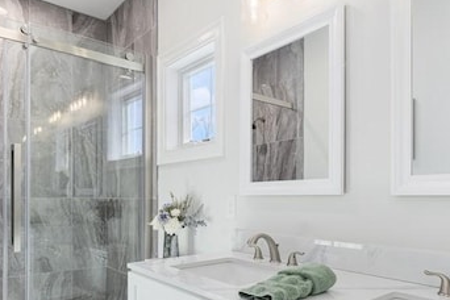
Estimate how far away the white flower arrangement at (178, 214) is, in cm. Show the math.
Edge pixels: (150, 222), (207, 222)
Physical span ≈ 31.3 cm
Apparent span = 207 - 150 = 57 px
Focal length ≈ 380 px
Distance from the camera = focal length × physical span / apparent span = 380 × 31.3 / 57 = 208.7 cm
